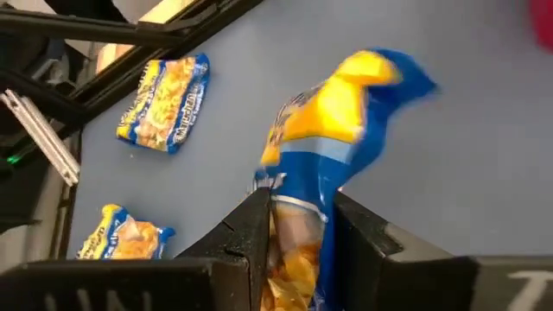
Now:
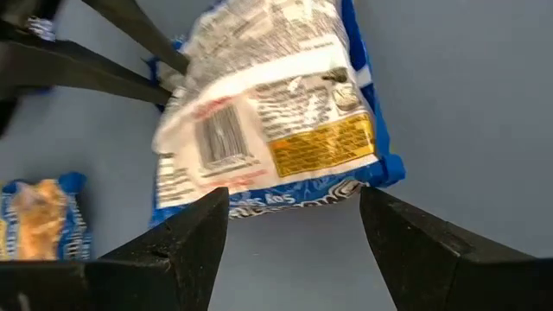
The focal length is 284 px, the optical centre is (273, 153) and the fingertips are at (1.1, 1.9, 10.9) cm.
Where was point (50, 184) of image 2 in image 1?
[150, 228]
